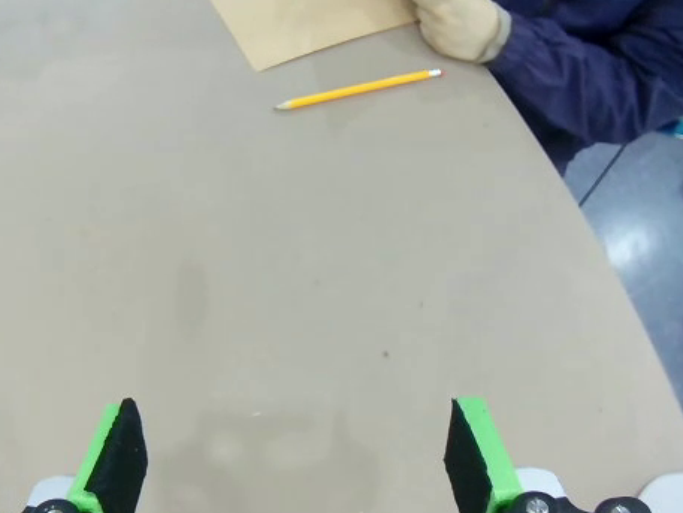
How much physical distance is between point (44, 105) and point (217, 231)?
21.8cm

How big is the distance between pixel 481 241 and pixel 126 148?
328mm

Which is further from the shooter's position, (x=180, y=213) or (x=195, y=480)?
(x=180, y=213)

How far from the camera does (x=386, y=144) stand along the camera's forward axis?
495 mm

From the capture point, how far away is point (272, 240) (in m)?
0.444

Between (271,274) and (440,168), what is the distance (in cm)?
18.8

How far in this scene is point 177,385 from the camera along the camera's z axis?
0.391m

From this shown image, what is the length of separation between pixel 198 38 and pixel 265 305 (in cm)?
28.2

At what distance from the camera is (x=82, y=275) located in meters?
0.404

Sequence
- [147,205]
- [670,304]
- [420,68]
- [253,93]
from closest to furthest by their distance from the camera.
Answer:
[147,205] → [253,93] → [420,68] → [670,304]

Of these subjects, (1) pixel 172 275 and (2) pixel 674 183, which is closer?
(1) pixel 172 275

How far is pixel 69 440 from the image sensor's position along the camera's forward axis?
36.0cm

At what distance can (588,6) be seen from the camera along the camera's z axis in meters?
0.513

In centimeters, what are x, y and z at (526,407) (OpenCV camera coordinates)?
(16.0, 12.8, 43.4)

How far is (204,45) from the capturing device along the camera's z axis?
50.0 centimetres

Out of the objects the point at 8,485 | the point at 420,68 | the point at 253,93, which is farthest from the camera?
the point at 420,68

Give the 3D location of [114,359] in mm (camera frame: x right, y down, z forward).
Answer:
(-174, 80, 388)

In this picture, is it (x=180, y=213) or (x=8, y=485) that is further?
(x=180, y=213)

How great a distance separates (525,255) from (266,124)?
0.868ft

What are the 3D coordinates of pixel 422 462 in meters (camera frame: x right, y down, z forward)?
(0.065, 0.162, 0.404)

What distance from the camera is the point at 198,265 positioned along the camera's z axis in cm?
42.5

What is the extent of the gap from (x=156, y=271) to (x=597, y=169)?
1613 mm

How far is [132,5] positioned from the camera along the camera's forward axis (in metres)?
0.504
